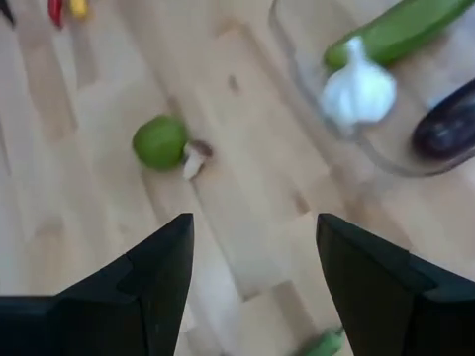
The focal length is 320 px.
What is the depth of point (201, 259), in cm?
28.5
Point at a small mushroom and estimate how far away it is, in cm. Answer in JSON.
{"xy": [198, 151], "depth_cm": 29.5}
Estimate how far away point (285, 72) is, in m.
0.333
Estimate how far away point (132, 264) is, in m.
0.070
